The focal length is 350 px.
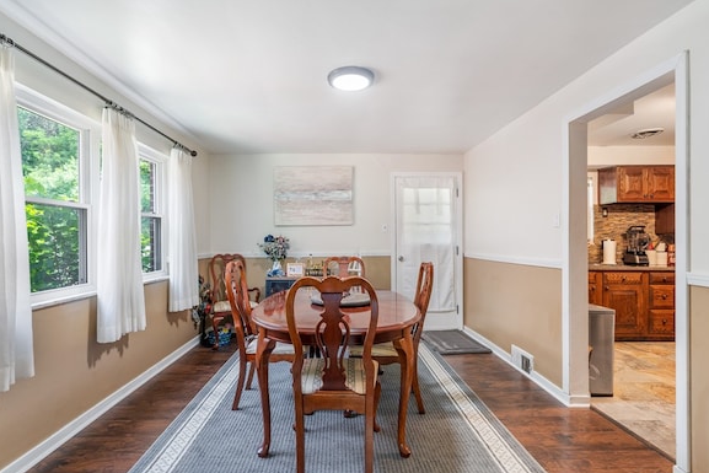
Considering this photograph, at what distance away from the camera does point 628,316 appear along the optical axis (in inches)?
163

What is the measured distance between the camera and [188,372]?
2.99 meters

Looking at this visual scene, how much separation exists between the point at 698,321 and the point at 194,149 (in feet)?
14.6

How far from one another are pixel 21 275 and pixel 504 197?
146 inches

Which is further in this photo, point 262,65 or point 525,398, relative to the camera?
point 525,398

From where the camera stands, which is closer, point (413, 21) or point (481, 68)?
point (413, 21)

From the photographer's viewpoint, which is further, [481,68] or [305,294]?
[305,294]

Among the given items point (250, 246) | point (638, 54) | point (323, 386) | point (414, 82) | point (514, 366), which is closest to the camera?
point (323, 386)

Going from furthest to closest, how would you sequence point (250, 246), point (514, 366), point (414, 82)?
point (250, 246) > point (514, 366) > point (414, 82)

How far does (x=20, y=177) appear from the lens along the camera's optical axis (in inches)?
62.9

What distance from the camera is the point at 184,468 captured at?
1730mm

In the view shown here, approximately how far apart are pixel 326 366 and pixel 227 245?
3230 millimetres

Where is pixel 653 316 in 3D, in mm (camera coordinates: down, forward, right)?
(925, 4128, 3442)

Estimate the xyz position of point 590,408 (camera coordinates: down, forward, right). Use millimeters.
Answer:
(1198, 2461, 1636)

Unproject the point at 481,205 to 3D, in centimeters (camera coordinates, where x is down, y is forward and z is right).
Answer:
(-36, 415, 148)

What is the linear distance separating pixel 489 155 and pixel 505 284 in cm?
144

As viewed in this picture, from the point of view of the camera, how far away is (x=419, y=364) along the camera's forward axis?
3.27 metres

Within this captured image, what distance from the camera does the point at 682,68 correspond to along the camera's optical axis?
1726mm

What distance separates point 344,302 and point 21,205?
5.77ft

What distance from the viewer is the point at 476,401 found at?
8.28ft

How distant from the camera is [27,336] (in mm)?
1618

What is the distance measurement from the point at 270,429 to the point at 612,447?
1.94 meters

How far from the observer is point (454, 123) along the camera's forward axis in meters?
3.41
